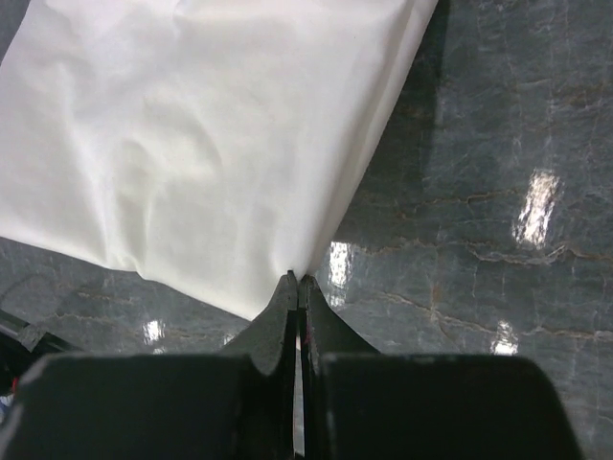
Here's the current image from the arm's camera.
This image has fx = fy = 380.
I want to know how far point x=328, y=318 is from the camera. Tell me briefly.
3.9 inches or so.
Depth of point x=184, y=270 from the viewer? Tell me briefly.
7.3 inches or so.
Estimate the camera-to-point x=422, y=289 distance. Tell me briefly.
I'd say 8.1 inches.
